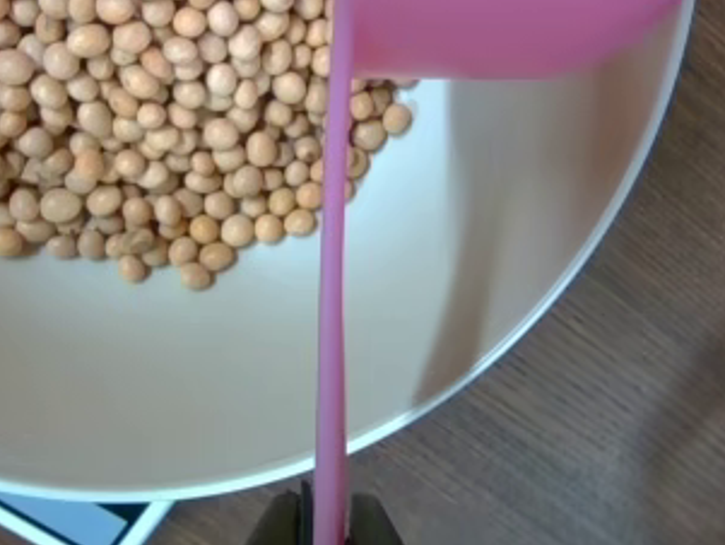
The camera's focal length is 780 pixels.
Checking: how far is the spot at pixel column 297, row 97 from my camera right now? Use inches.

6.4

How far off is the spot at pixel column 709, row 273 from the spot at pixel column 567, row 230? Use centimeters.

13.4

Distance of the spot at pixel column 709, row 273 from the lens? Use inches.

9.4

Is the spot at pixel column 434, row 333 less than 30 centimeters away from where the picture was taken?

Yes.

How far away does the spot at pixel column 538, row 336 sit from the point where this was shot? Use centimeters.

23.6

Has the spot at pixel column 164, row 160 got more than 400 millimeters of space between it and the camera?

No.

